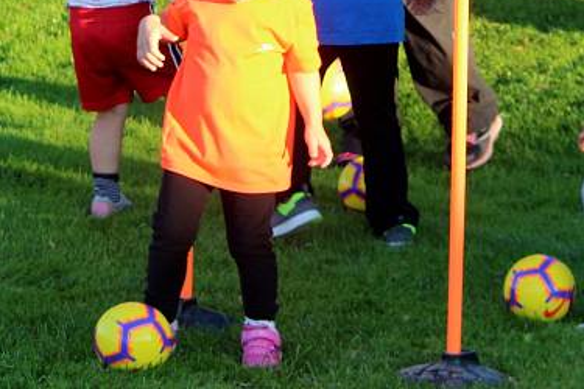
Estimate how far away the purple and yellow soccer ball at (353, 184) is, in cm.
1093.7
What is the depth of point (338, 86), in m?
12.248
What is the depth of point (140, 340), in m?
8.412
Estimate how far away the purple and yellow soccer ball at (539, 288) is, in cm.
904.7
